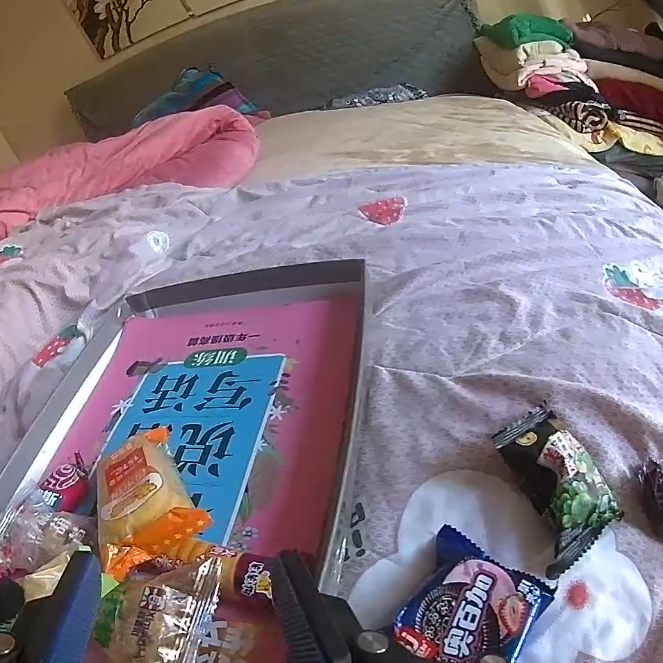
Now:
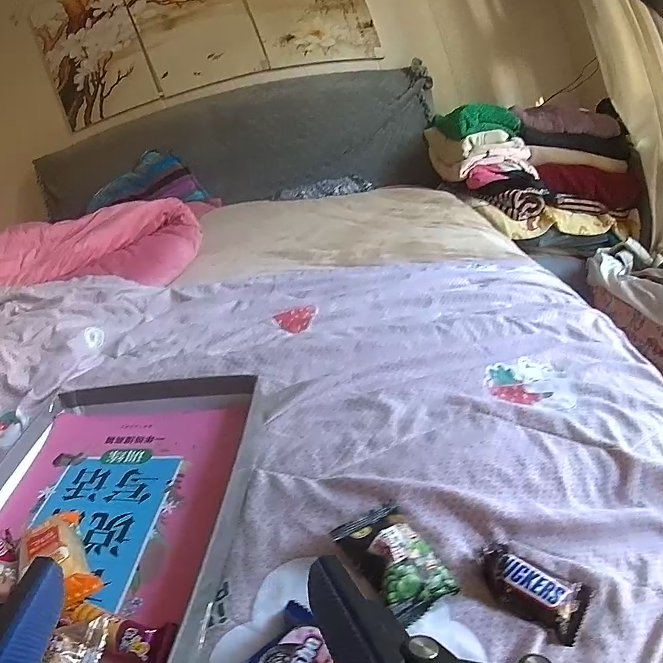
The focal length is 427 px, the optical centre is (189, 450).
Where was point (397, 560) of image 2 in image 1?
[570, 474]
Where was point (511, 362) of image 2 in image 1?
[624, 264]
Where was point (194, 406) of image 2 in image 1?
[291, 297]
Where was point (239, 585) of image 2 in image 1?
[377, 507]
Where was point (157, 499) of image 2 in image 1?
[261, 403]
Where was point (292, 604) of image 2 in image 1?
[447, 530]
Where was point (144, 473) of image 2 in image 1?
[240, 375]
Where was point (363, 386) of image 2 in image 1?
[479, 277]
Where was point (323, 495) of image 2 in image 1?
[463, 394]
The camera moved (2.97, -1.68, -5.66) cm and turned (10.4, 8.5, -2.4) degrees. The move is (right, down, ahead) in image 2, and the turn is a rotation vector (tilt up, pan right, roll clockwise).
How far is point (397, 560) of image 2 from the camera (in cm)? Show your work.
Same point in image 1: (570, 474)
Lens distortion: too large to triangulate
Depth by eye ≈ 19.8 cm
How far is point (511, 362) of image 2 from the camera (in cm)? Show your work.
Same point in image 1: (624, 264)
Lens distortion: too large to triangulate
Depth by eye ≈ 32.1 cm
